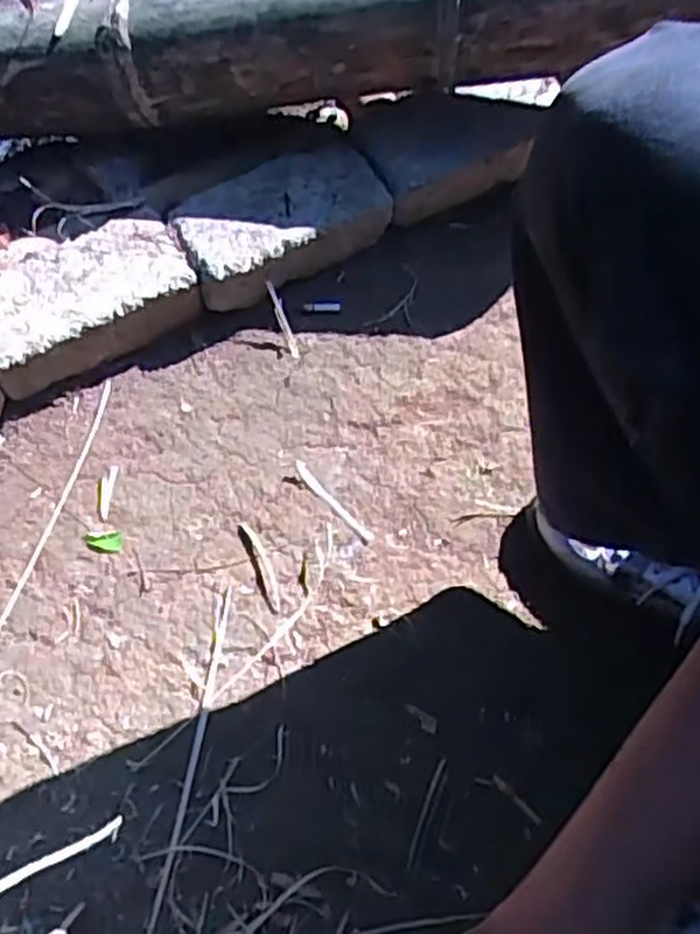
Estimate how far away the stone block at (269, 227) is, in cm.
83.3
